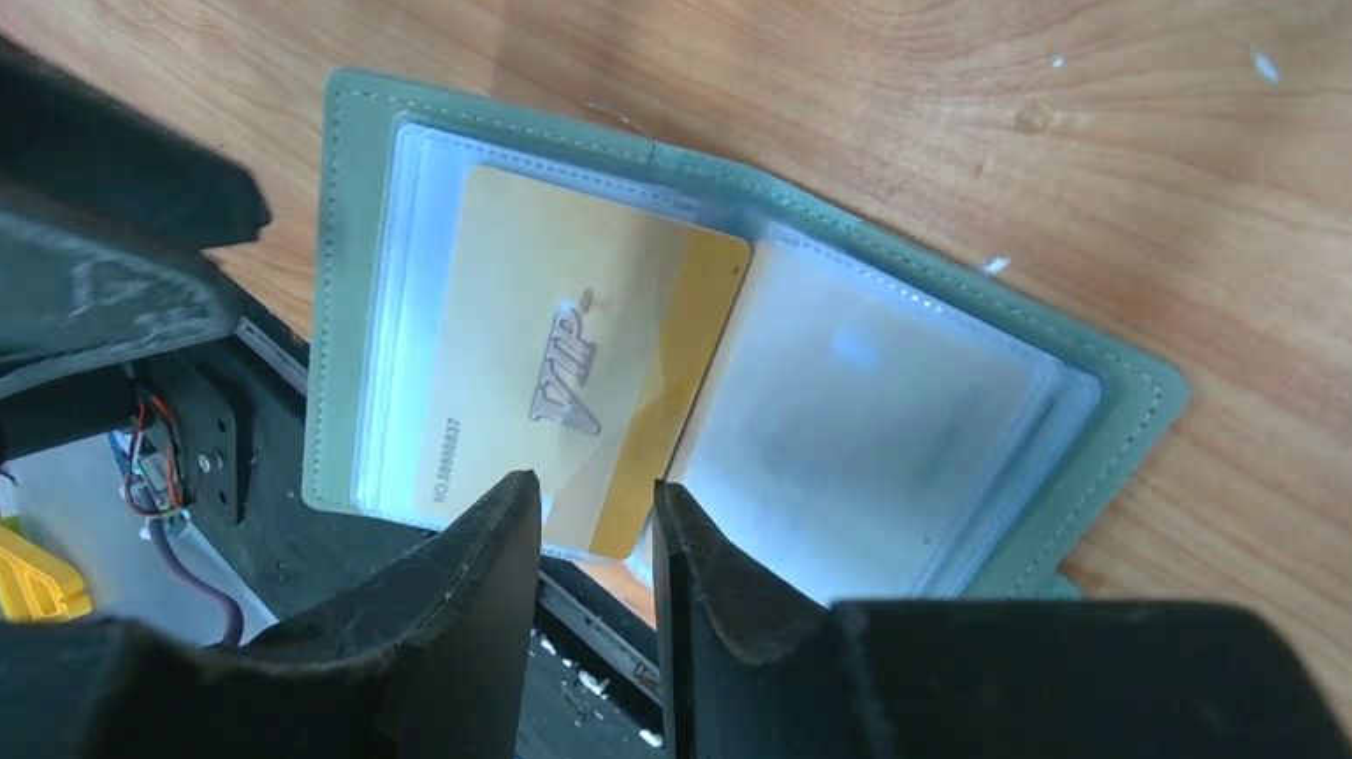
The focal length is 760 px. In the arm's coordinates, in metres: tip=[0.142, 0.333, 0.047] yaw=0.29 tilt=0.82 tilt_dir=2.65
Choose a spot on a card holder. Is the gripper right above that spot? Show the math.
Card holder: at (1083, 431)
Going straight down, the gripper lands at: (645, 461)
Gap right in the picture ≈ 0.077 m
Gap up in the picture ≈ 0.022 m
Picture right, in the arm's axes = (cos(yaw), sin(yaw)) = (cos(0.29), sin(0.29)) = (0.958, 0.286)
Picture up, in the arm's axes = (-sin(yaw), cos(yaw)) = (-0.286, 0.958)
Move = gap right × picture right + gap up × picture up = 0.077 × (0.958, 0.286) + 0.022 × (-0.286, 0.958) = (0.067, 0.043) m
Target = tip + move = (0.142, 0.333) + (0.067, 0.043) = (0.209, 0.376) m
Length of the move = √(0.067² + 0.043²) = 0.080 m
Lined up (within 0.02 m)? 0.080 ≥ 0.02, so no
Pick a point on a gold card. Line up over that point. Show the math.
Gold card: at (591, 289)
Going straight down, the gripper lands at: (645, 461)
Gap right in the picture ≈ -0.005 m
Gap up in the picture ≈ 0.038 m
Picture right, in the arm's axes = (cos(yaw), sin(yaw)) = (cos(0.29), sin(0.29)) = (0.958, 0.286)
Picture up, in the arm's axes = (-sin(yaw), cos(yaw)) = (-0.286, 0.958)
Move = gap right × picture right + gap up × picture up = -0.005 × (0.958, 0.286) + 0.038 × (-0.286, 0.958) = (-0.016, 0.035) m
Target = tip + move = (0.142, 0.333) + (-0.016, 0.035) = (0.126, 0.368) m
Length of the move = √((-0.016)² + 0.035²) = 0.038 m
Lined up before moving (within 0.02 m)? 0.038 ≥ 0.02, so no
